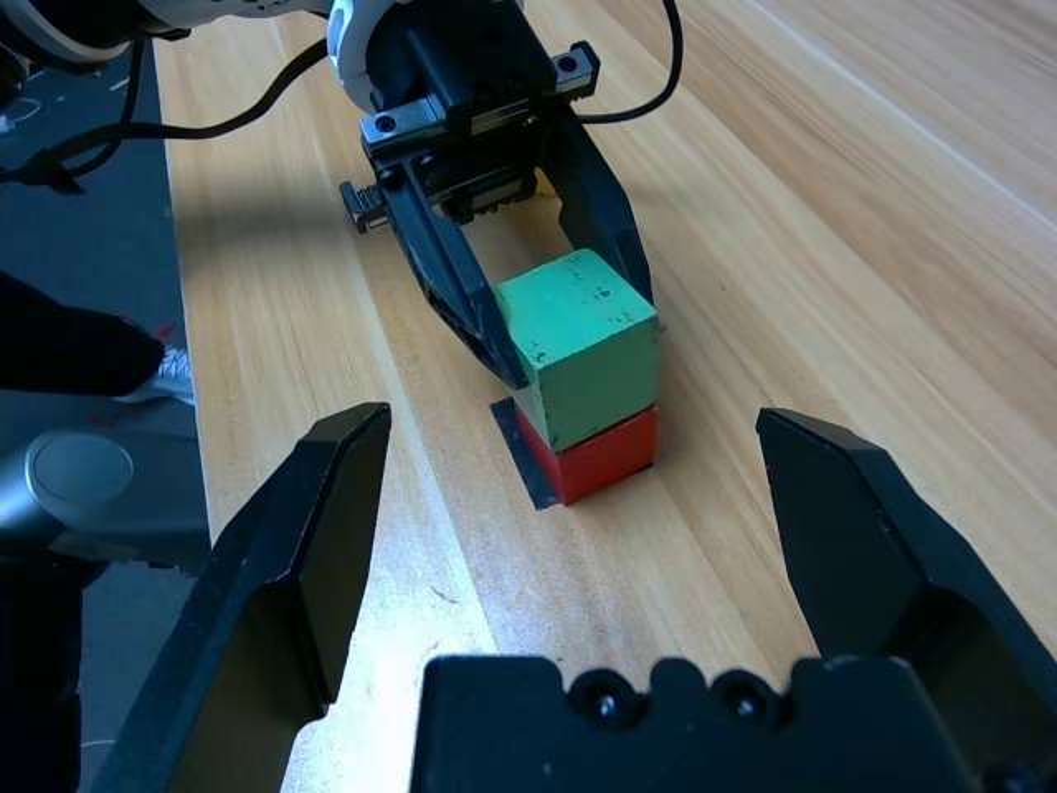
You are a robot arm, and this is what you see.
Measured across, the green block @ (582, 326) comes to 4 centimeters.
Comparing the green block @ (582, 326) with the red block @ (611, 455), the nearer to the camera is the green block.
